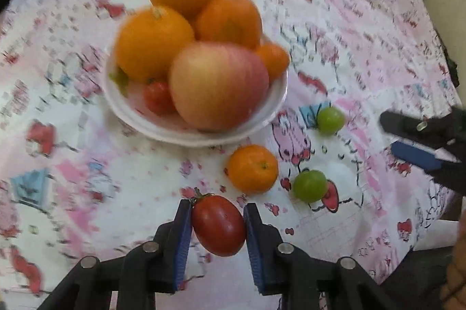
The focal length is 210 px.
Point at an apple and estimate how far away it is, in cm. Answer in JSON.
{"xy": [217, 85], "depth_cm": 13.7}
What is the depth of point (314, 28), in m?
0.27
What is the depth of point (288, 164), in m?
0.21
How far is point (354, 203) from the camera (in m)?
0.20
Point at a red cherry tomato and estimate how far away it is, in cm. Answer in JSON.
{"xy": [219, 229], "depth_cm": 10.4}
